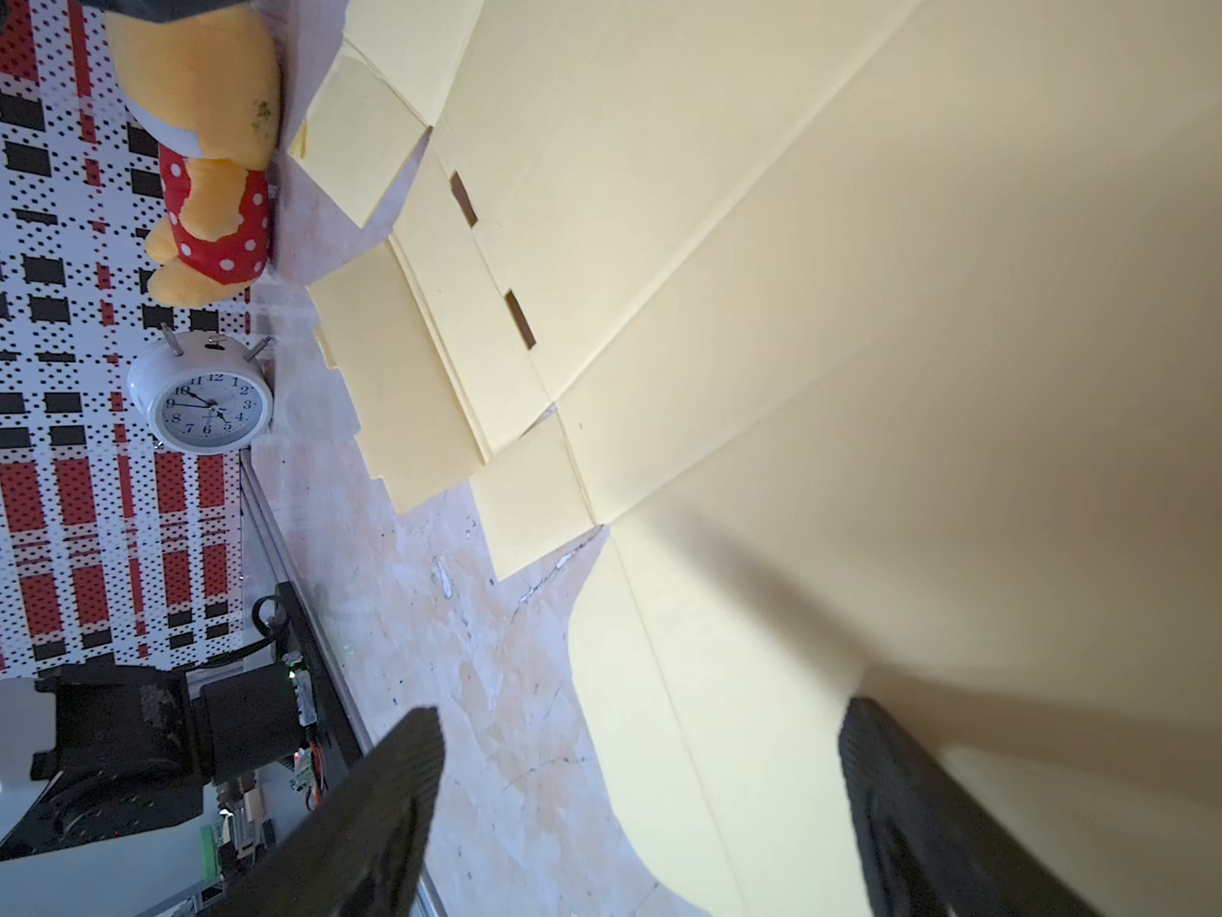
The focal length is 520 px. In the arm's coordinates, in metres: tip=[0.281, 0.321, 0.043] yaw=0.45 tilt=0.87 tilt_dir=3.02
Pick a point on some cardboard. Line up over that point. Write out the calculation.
Cardboard: at (925, 317)
Spot straight below the gripper: (733, 676)
Gap right in the picture ≈ 0.040 m
Gap up in the picture ≈ 0.071 m
Picture right, in the arm's axes = (cos(yaw), sin(yaw)) = (cos(0.45), sin(0.45)) = (0.900, 0.435)
Picture up, in the arm's axes = (-sin(yaw), cos(yaw)) = (-0.435, 0.900)
Move = gap right × picture right + gap up × picture up = 0.040 × (0.900, 0.435) + 0.071 × (-0.435, 0.900) = (0.005, 0.081) m
New position = tip + move = (0.281, 0.321) + (0.005, 0.081) = (0.286, 0.402) m
Distance to move = √(0.005² + 0.081²) = 0.081 m
Lined up already (within 0.02 m)? 0.081 ≥ 0.02, so no
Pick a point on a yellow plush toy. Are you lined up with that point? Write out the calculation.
Yellow plush toy: at (210, 159)
Spot straight below the gripper: (733, 676)
Gap right in the picture ≈ -0.366 m
Gap up in the picture ≈ 0.215 m
Picture right, in the arm's axes = (cos(yaw), sin(yaw)) = (cos(0.45), sin(0.45)) = (0.900, 0.435)
Picture up, in the arm's axes = (-sin(yaw), cos(yaw)) = (-0.435, 0.900)
Move = gap right × picture right + gap up × picture up = -0.366 × (0.900, 0.435) + 0.215 × (-0.435, 0.900) = (-0.423, 0.034) m
New position = tip + move = (0.281, 0.321) + (-0.423, 0.034) = (-0.142, 0.355) m
Distance to move = √((-0.423)² + 0.034²) = 0.424 m
Lined up (within 0.02 m)? 0.424 ≥ 0.02, so no
